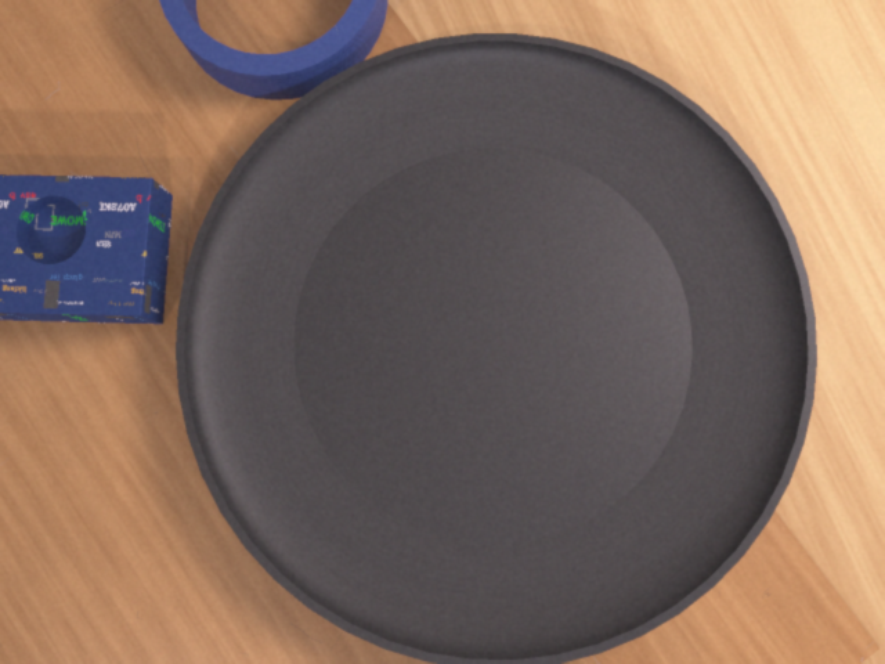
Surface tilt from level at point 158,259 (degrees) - 90°
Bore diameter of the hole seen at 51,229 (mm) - 28 mm
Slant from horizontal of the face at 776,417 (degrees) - 29°
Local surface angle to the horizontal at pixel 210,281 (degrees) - 32°
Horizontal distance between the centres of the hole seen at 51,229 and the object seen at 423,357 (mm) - 180 mm
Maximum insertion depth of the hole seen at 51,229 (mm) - 8 mm
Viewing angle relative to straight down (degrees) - 8°
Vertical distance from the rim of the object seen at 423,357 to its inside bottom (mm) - 17 mm
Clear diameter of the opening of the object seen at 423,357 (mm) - 243 mm
